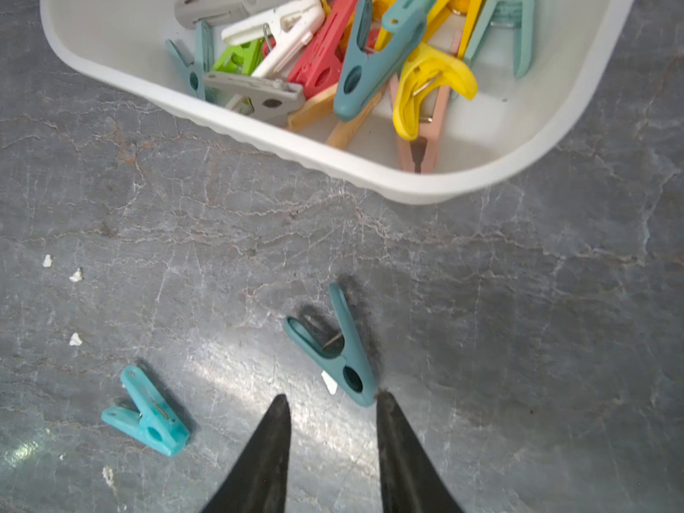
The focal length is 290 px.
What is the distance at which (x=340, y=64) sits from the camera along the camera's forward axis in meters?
0.15

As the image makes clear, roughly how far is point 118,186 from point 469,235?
9.07 inches

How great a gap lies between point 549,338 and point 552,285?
0.077 ft

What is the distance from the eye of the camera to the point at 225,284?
0.17 meters

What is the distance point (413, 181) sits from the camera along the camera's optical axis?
0.10 metres

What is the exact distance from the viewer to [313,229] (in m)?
0.17

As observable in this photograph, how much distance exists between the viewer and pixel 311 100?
0.16 meters

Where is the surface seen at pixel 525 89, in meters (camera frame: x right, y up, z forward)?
(0.090, 0.077, 0.146)

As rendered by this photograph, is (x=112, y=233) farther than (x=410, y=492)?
Yes

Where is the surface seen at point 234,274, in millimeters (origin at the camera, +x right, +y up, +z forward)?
(-66, -10, 174)

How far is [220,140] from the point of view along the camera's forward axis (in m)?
0.18

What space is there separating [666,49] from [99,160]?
33.8cm

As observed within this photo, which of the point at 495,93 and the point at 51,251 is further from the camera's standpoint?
the point at 51,251

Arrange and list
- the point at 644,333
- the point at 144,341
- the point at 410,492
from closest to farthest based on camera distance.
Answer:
the point at 410,492 → the point at 644,333 → the point at 144,341

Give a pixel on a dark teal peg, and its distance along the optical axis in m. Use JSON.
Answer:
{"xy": [357, 358], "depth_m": 0.145}

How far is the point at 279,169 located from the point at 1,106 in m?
0.26

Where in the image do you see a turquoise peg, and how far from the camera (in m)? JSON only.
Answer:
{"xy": [148, 415], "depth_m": 0.164}

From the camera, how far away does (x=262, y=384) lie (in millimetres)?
165

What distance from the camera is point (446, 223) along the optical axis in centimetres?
15.5
